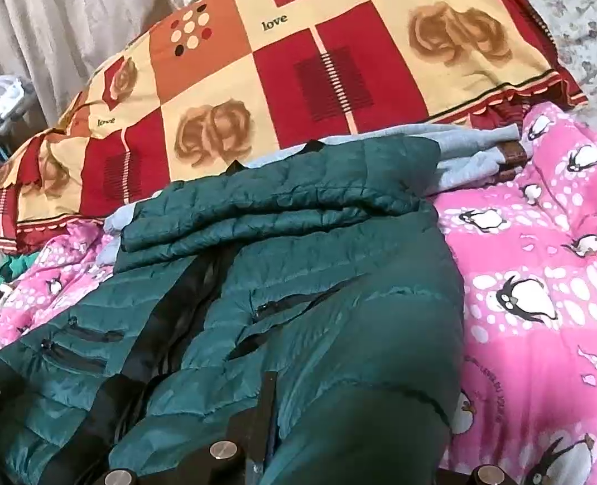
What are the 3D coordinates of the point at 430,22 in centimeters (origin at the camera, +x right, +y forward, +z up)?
(23.4, 50.1, 41.0)

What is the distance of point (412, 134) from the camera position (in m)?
0.530

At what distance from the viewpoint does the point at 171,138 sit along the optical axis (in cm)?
73.4

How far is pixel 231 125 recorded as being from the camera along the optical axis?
2.197 feet

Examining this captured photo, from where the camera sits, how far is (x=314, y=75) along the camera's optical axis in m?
0.602

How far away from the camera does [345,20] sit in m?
0.568

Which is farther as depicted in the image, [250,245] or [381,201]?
[250,245]

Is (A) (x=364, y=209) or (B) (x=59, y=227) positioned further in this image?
(B) (x=59, y=227)

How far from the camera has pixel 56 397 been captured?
24.1cm

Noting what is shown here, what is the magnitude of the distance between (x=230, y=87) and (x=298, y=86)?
15.2 cm

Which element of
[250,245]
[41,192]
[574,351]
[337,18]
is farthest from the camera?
[41,192]

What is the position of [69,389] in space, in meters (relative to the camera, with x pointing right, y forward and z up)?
(-0.215, 0.248, -0.128)

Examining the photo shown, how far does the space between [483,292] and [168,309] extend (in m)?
0.276

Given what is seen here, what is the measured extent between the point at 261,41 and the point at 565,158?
1.952 feet

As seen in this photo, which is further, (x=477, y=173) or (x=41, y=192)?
(x=41, y=192)

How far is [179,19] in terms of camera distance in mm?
704

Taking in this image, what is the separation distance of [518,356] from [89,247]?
866 millimetres

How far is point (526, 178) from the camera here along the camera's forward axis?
389mm

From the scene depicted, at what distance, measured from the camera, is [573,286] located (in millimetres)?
213

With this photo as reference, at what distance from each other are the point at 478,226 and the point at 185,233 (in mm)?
329

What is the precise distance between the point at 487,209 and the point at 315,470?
0.380 m

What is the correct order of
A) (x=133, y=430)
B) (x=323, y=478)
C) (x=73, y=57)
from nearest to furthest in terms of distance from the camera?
1. (x=323, y=478)
2. (x=133, y=430)
3. (x=73, y=57)

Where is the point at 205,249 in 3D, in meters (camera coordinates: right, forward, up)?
(-0.106, 0.385, -0.007)
